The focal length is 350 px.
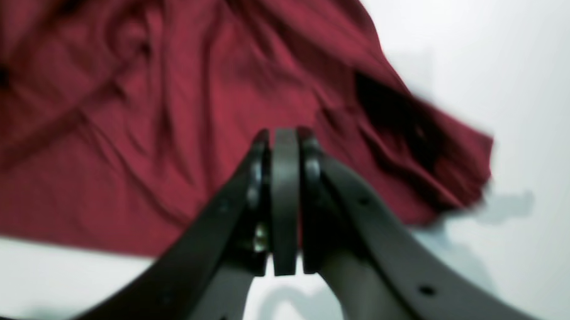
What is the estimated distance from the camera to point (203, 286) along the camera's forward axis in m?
0.060

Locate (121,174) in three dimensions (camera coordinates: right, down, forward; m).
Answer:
(-0.099, 0.009, 0.210)

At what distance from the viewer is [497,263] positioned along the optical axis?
20.3 cm

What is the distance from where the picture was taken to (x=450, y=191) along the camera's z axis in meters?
0.199

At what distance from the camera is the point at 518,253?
0.665 feet

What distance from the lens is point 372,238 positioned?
0.070 meters

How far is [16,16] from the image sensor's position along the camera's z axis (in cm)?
19.9

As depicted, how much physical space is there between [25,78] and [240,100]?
0.416 feet

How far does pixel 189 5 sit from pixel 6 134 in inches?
5.24

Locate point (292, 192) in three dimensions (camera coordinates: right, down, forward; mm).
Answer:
(2, 9, 96)

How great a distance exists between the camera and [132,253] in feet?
0.685

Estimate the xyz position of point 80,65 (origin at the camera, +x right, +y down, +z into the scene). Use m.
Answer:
(-0.120, -0.056, 0.205)

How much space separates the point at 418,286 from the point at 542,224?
0.197 meters

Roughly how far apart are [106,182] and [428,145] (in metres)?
0.194

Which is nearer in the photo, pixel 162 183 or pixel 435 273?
pixel 435 273

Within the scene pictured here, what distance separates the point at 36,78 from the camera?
0.206m

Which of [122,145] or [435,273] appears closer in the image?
[435,273]

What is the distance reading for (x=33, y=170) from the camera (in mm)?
211

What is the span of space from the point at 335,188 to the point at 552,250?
194 mm

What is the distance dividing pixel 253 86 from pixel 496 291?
0.629 ft

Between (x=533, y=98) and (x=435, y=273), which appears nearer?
(x=435, y=273)
